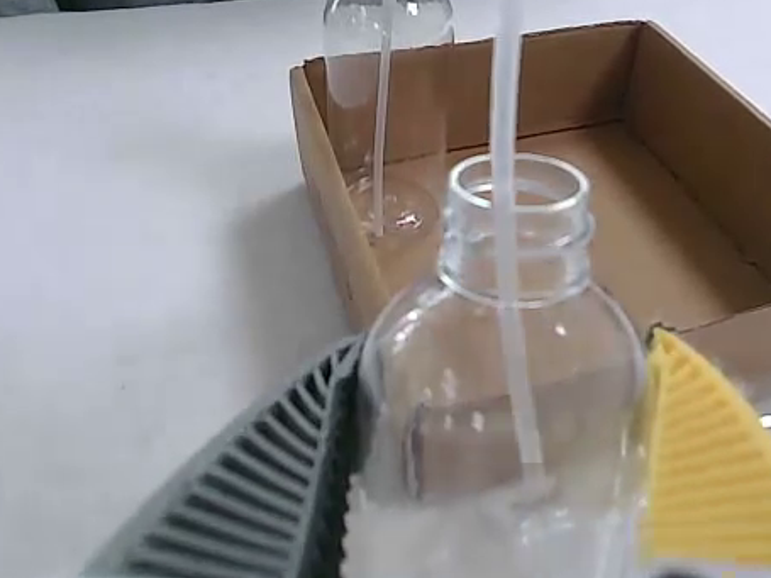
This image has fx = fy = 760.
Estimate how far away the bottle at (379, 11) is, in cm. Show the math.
Physical size ≈ 4.2 cm
Edge pixels: (324, 11), (451, 11)
Size in pixels = 451 - 324 = 127 px
Depth = focal length · physical size / size in pixels = 760 · 4.2 / 127 = 25.1 cm
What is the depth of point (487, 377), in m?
0.099
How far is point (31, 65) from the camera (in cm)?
39.8
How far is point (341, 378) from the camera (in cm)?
10.1
